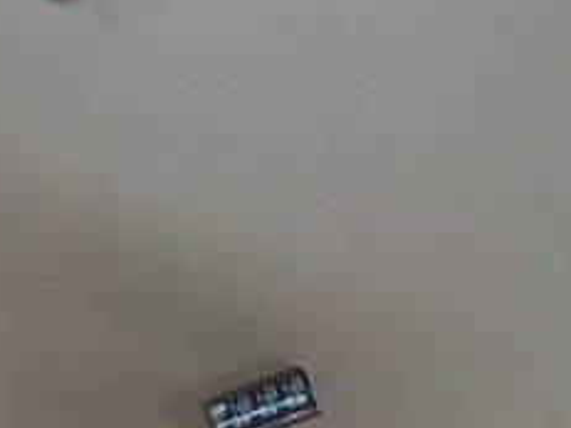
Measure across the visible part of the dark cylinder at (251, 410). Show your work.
True size ≈ 6.3 cm
Edge pixels: (210, 425), (312, 388)
Apparent size = √((312 - 210)² + (425 - 388)²) = 109 px
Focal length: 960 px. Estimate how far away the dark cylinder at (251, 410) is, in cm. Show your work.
Distance from the camera = focal length · true size / apparent size = 960 · 6.3 / 109 = 55.5 cm
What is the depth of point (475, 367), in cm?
57.4
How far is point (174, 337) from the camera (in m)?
0.57
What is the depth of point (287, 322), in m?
0.57
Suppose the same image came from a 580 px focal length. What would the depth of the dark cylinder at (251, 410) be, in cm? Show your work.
Distance from the camera = focal length · true size / apparent size = 580 · 6.3 / 109 = 33.5 cm
